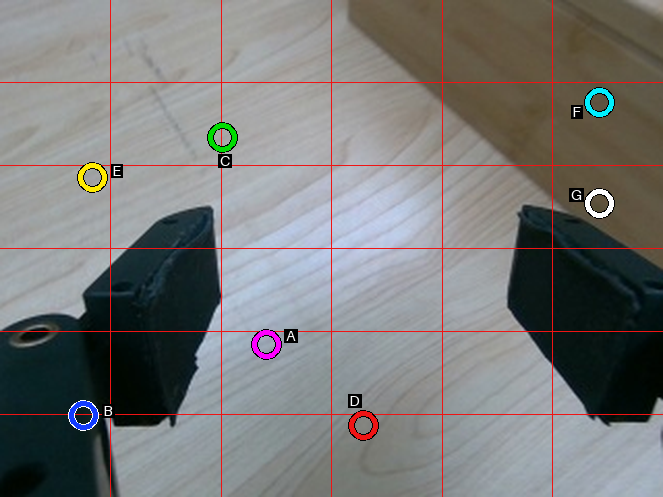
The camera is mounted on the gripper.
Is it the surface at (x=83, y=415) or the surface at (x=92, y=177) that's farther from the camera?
surface at (x=92, y=177)
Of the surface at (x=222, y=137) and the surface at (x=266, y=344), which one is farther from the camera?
surface at (x=222, y=137)
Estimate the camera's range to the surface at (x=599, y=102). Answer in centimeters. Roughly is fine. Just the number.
16
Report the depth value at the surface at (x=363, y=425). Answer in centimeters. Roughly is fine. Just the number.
16
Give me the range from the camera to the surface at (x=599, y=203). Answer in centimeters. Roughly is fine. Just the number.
18
